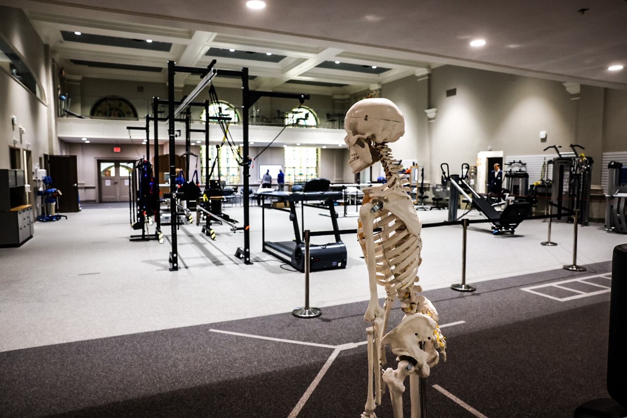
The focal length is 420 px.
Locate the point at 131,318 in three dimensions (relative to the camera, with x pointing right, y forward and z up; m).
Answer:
(-1.73, 3.97, -1.04)

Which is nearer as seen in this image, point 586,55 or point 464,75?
point 586,55

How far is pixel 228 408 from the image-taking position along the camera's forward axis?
95.0 inches

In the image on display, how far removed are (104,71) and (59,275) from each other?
1712 cm

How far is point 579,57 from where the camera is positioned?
232 inches

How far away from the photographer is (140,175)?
892 centimetres

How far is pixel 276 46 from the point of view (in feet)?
47.7

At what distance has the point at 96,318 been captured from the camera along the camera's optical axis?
13.0 feet

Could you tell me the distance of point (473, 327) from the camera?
12.0 ft

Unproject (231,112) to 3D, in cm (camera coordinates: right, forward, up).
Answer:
(-433, 2212, 512)

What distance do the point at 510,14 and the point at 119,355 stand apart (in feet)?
15.7

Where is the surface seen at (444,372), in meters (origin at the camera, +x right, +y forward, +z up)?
(0.90, 2.85, -1.12)

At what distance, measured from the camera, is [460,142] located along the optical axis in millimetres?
16141

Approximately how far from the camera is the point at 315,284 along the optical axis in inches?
202

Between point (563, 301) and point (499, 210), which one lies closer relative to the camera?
point (563, 301)

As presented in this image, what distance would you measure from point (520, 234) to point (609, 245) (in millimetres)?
1672

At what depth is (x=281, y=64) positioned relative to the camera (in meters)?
17.9

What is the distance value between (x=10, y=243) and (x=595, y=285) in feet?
30.9

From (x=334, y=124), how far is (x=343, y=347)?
18.6 m

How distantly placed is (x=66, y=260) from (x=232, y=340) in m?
4.47

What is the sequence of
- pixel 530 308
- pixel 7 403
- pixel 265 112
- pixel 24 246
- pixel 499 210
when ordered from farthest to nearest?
pixel 265 112, pixel 499 210, pixel 24 246, pixel 530 308, pixel 7 403

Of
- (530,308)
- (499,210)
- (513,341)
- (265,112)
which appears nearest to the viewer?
(513,341)

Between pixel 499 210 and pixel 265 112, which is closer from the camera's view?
pixel 499 210
